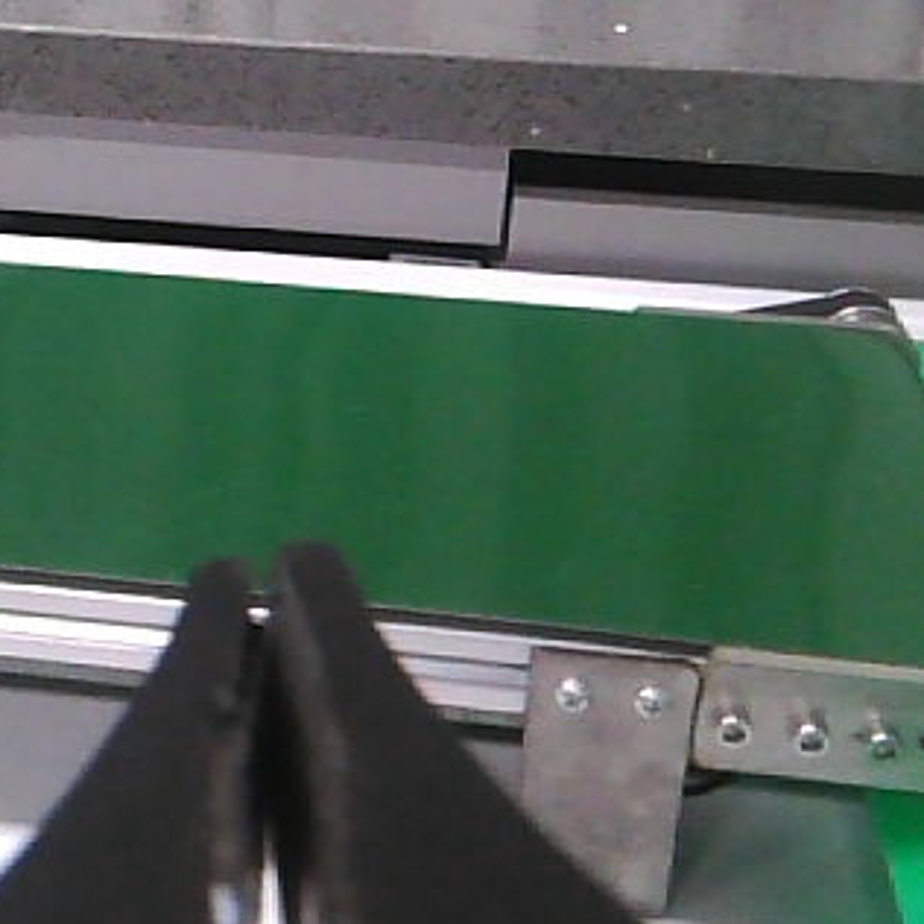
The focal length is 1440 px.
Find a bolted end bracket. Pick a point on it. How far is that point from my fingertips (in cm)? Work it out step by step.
Where the fingertips would meet: pixel (290, 665), depth ≈ 11.7 cm
Bolted end bracket: pixel (603, 714), depth ≈ 29.8 cm
Forward = object depth - fingertip depth = 29.8 - 11.7 = 18.1 cm
Right of the fingertips ≈ 6.9 cm
Down from the fingertips ≈ 6.0 cm
Total distance = sqrt(forward^2 + right^2 + down^2) = sqrt(18.1^2 + 6.9^2 + 6.0^2) = 20.3 cm
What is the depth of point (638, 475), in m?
0.351
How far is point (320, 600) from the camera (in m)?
0.102
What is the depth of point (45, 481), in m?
0.343
